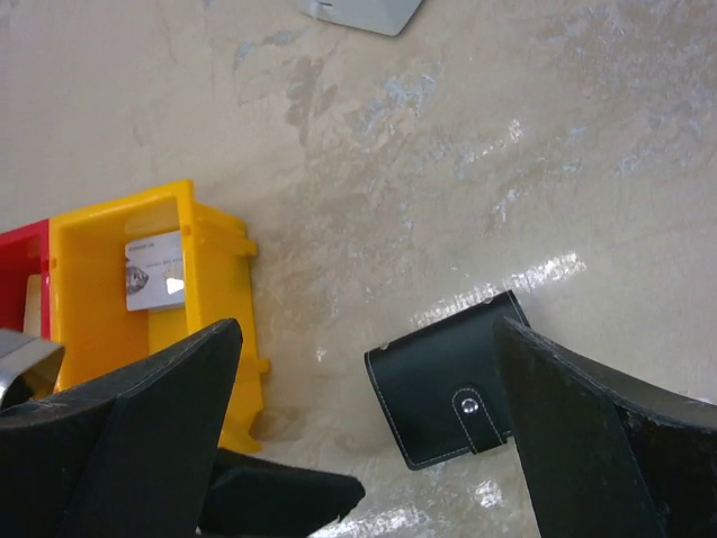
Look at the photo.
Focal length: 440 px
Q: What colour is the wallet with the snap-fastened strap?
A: Black
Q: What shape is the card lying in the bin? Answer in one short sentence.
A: The card is rectangular.
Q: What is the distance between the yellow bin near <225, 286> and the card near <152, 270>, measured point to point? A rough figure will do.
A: 8 centimeters
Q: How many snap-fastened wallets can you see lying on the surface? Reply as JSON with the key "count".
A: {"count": 1}
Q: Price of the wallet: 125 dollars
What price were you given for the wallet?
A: 125 dollars
